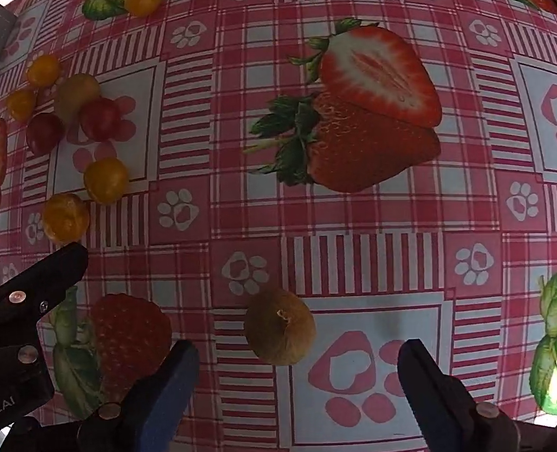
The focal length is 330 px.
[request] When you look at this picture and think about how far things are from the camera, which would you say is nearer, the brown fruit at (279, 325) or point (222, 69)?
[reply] the brown fruit at (279, 325)
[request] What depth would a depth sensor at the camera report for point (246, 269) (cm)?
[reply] approximately 12.9 cm
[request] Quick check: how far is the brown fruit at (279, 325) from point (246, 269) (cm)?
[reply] approximately 2.9 cm
